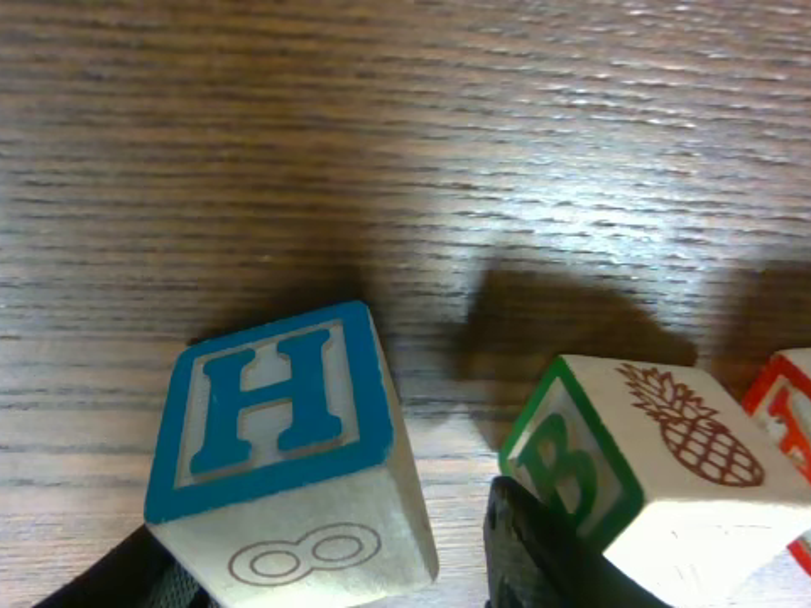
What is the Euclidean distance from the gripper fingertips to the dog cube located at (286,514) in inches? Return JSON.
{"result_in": 1.4}
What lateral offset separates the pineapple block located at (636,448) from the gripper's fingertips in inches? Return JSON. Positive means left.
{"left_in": -1.6}
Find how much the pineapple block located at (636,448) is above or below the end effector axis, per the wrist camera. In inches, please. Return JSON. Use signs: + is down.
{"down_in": -0.8}
